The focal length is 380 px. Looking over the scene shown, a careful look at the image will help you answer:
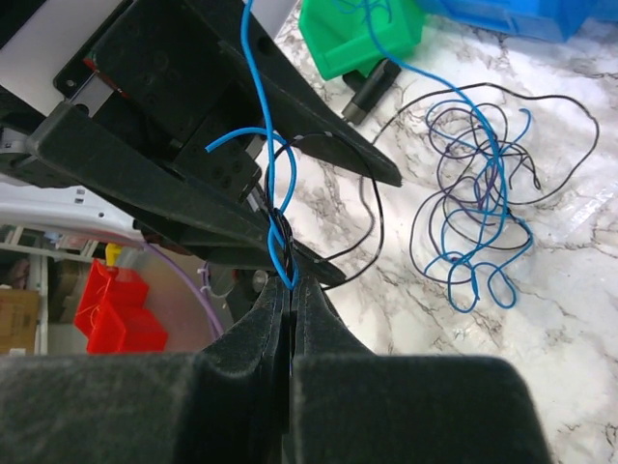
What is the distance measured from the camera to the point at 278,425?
0.068 meters

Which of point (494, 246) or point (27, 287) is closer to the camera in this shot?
point (494, 246)

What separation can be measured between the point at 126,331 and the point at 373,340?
1.324 ft

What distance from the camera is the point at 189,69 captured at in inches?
6.41

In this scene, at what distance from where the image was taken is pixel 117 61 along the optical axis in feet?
0.467

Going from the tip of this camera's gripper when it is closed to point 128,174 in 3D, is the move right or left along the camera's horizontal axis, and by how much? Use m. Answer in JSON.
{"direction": "left", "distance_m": 0.062}

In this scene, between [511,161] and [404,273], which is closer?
[511,161]

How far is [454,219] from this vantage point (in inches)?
12.96

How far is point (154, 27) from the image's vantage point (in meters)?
0.147

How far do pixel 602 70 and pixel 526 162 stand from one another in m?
0.080

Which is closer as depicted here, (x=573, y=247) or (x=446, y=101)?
(x=573, y=247)

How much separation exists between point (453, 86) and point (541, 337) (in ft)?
0.765

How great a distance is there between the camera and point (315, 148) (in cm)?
19.1

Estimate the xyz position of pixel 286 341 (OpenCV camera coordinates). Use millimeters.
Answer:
(-6, 24, 85)

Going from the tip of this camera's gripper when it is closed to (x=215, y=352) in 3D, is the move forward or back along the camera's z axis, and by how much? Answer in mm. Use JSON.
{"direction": "back", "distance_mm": 75}

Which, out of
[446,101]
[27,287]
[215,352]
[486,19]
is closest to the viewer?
[215,352]

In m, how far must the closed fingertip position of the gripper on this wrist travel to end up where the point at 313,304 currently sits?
0.042

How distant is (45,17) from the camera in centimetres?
13.2

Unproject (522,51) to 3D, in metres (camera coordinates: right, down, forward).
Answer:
(0.179, -0.154, 0.317)

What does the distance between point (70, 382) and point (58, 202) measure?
1.457 feet

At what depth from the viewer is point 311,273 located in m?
0.154

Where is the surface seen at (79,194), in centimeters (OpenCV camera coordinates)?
(-25.1, -4.2, 40.7)

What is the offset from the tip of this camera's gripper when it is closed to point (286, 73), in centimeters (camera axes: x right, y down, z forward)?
(-0.5, -8.8, 1.1)

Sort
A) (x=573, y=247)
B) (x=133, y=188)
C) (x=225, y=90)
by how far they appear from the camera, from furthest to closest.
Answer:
(x=573, y=247)
(x=225, y=90)
(x=133, y=188)

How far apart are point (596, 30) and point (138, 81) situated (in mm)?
326

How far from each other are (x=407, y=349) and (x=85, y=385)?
13.07 inches

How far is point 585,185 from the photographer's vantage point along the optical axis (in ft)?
0.873
